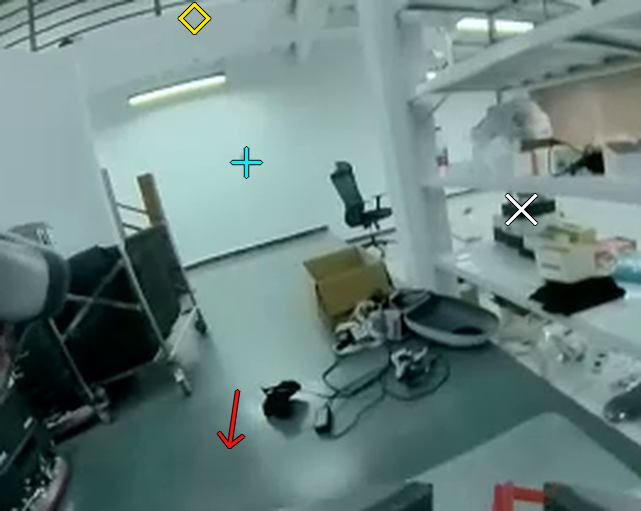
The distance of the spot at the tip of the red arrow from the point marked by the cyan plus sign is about 15.5 ft.
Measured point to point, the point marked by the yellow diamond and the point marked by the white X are 14.0 ft apart.
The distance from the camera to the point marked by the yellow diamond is 13.5 ft.
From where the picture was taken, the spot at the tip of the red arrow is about 4.7 ft away.
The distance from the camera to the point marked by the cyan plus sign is 18.5 ft.
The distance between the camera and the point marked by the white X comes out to 5.2 ft.
